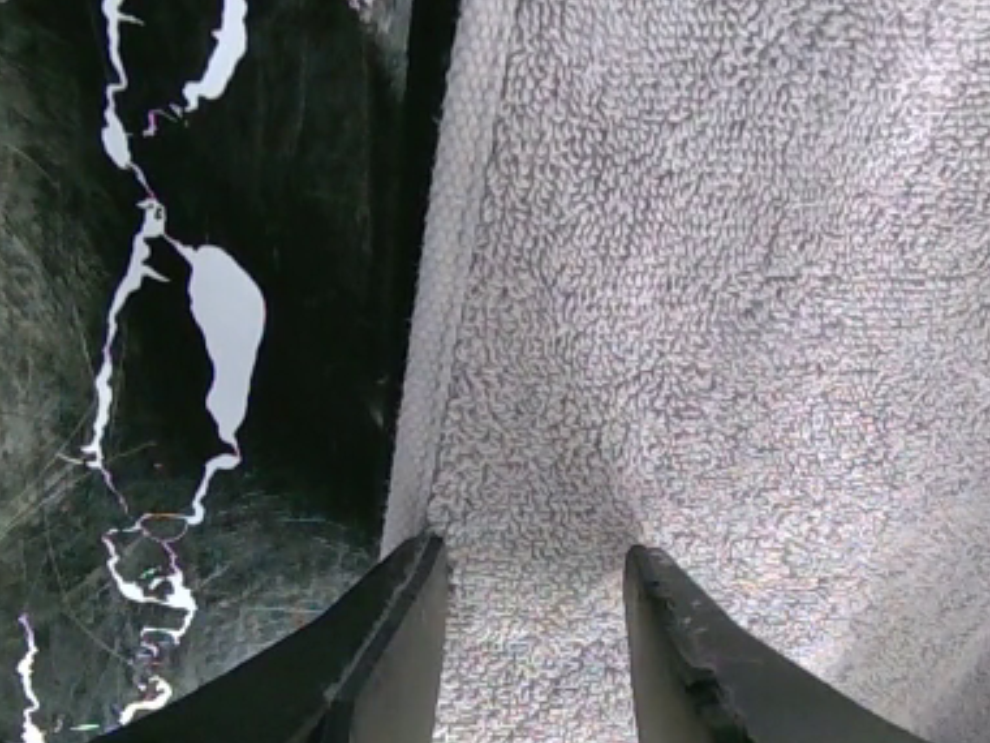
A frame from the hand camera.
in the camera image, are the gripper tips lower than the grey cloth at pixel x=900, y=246 Yes.
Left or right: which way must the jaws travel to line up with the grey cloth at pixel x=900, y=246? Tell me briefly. Easy: right.
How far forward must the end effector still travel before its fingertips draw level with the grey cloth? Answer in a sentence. I'd say 0.034 meters.
